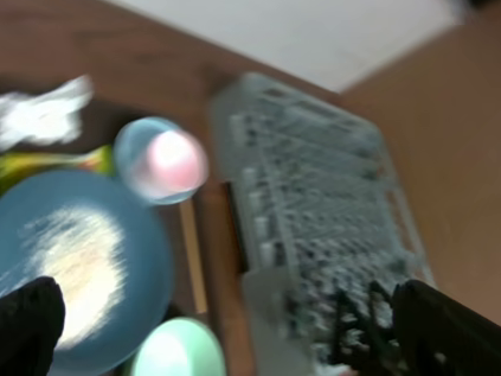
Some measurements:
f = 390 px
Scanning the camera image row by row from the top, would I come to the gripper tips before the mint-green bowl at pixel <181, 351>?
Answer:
Yes
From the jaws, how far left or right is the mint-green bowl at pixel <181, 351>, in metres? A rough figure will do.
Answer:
Left 0.05 m
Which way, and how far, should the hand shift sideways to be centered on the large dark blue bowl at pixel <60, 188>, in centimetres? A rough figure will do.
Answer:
Left 18 cm
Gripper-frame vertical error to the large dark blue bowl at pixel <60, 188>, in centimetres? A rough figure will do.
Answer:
Down 14 cm
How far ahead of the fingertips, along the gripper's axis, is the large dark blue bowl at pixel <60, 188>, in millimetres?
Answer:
291 mm
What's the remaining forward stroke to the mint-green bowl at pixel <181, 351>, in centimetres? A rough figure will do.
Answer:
24 cm
